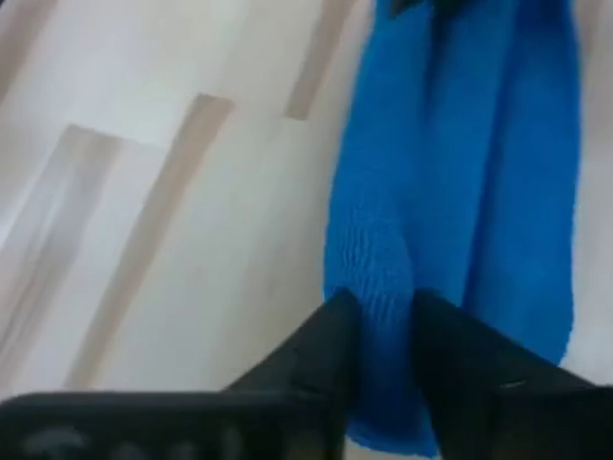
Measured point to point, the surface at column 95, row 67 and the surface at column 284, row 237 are 4.2 inches apart.
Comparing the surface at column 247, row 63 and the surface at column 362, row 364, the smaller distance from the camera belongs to the surface at column 362, row 364.
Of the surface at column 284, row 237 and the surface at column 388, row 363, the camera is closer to the surface at column 388, row 363.
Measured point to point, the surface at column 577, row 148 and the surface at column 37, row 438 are 5.9 inches apart.
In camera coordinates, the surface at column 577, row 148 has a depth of 5.1 inches.
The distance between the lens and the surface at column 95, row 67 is 6.8 inches.
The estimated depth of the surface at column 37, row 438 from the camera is 1.5 inches.
